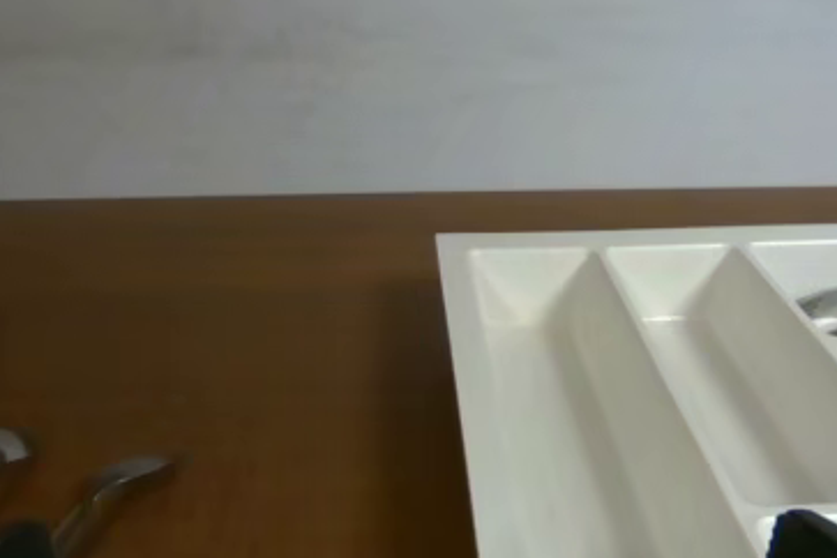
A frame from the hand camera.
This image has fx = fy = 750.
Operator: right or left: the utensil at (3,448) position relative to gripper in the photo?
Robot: left
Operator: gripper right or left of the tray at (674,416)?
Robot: left
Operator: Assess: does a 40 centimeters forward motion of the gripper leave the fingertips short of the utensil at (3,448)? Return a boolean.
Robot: false
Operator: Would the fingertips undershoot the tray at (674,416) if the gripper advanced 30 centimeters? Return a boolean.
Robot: false
